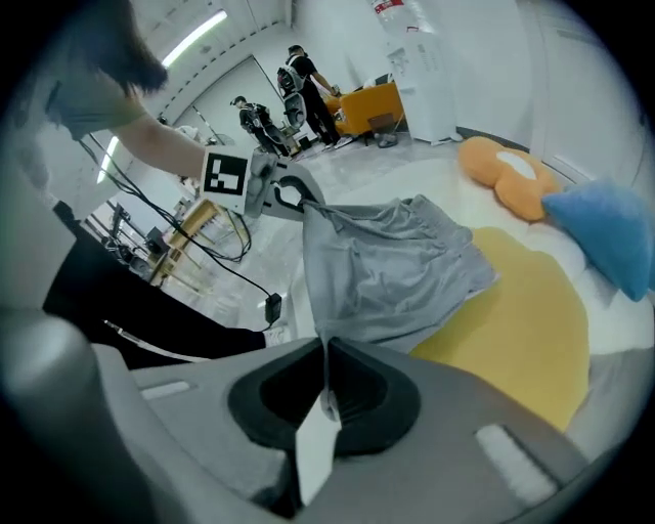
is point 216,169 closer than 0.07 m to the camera No
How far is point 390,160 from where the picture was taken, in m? Its depth is about 0.97 m.
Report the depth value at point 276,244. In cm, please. The depth is 93 cm.
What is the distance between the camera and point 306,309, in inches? About 12 in from the camera.
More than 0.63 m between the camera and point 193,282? Yes
